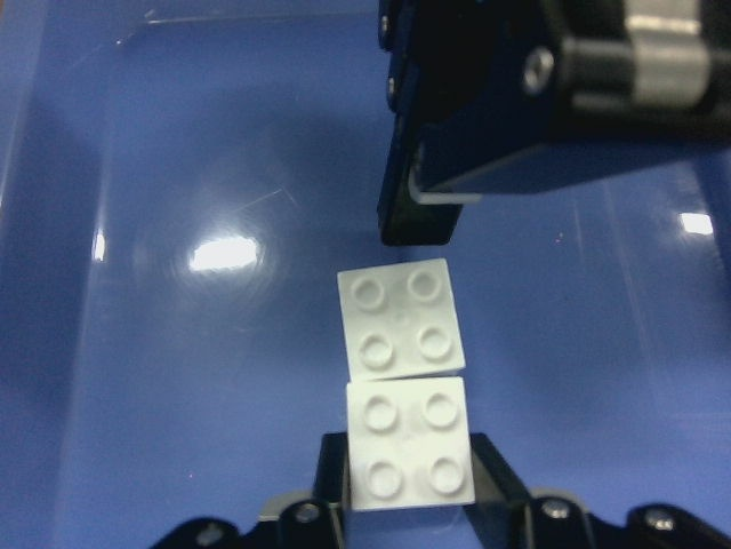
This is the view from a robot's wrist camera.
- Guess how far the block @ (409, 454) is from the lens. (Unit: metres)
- 0.134 m
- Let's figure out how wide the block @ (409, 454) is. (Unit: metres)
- 0.030 m
